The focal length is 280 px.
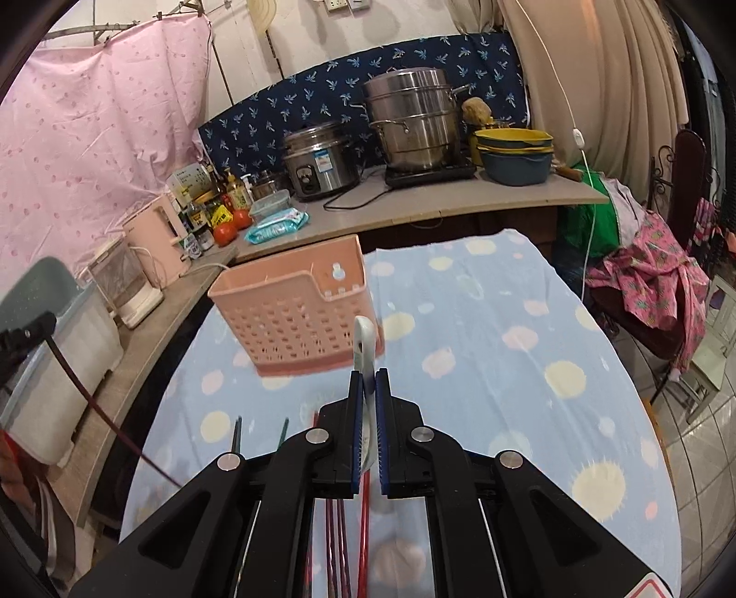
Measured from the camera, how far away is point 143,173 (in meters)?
0.74

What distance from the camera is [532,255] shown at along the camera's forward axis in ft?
1.49

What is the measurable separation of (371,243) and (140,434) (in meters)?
0.70

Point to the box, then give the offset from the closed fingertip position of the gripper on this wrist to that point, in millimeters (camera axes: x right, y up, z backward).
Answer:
(187, 178), offset (-814, 621, -858)

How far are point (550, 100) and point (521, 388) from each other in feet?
3.59

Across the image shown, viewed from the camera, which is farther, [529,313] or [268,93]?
[268,93]

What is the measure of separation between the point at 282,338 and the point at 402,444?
0.966ft

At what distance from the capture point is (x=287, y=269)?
34.9 centimetres

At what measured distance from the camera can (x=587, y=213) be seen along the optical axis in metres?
0.66

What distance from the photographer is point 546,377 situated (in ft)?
0.90

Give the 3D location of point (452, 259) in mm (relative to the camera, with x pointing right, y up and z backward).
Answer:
(150, 91, -499)

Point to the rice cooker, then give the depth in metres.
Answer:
(321,159), 0.845 metres

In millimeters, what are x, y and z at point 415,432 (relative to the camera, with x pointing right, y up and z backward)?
(12, -34, -73)

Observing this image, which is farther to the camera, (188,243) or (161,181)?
(161,181)

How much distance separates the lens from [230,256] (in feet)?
2.36

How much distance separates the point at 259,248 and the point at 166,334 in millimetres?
363

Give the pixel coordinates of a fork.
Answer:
(364,341)

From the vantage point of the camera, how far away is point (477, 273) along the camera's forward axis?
0.45m

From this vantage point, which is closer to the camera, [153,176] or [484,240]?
[484,240]

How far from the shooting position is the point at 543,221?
0.71m
